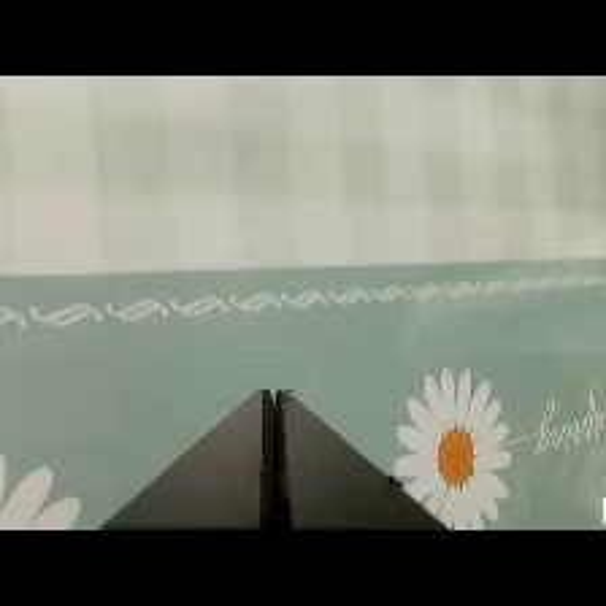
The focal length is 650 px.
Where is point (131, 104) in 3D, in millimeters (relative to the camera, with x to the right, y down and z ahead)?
(-76, -105, 325)

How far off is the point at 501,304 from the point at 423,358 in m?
0.10

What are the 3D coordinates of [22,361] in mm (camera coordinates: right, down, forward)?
(-114, 21, 285)

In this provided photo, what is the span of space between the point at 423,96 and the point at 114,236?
251mm

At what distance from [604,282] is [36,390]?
48.6cm

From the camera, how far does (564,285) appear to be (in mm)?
533

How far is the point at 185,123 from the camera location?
1.120 ft

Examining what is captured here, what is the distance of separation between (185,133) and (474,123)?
243mm

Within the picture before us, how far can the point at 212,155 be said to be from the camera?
0.35m

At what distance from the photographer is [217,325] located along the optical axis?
0.34 metres

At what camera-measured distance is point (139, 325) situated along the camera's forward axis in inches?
12.52

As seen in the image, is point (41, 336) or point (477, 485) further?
point (477, 485)

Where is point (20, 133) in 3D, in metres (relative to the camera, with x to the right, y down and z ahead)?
(-0.118, -0.081, 0.292)

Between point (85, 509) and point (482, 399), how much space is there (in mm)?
288

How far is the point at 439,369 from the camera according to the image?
440mm

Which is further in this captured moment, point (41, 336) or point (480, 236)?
point (480, 236)

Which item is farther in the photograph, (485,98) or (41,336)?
(485,98)

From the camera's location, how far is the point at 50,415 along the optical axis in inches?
11.42

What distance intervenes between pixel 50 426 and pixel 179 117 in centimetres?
16.8

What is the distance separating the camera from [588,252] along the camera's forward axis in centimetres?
55.8

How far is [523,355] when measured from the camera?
49.5 centimetres
